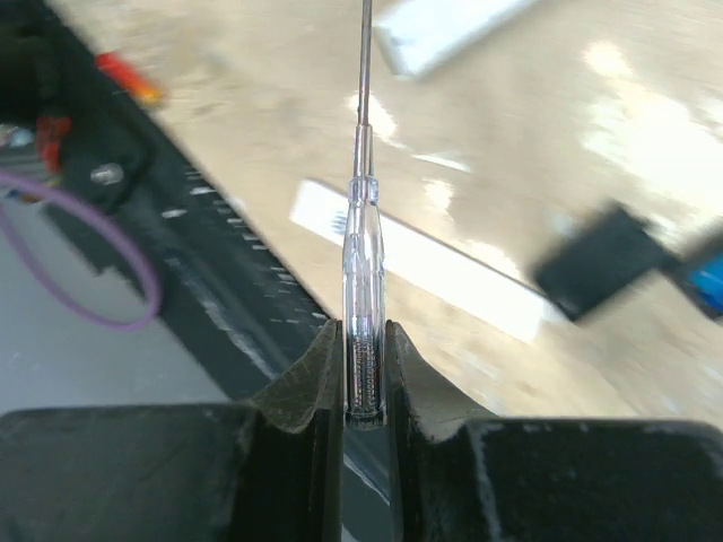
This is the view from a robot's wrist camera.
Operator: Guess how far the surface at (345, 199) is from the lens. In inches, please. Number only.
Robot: 9.9
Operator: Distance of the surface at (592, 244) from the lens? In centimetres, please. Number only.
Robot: 21.6
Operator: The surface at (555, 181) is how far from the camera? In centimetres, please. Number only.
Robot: 21.7
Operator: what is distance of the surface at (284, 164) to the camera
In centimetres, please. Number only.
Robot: 26.3
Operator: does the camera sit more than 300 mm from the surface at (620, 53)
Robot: No
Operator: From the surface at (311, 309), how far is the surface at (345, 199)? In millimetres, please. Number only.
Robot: 78
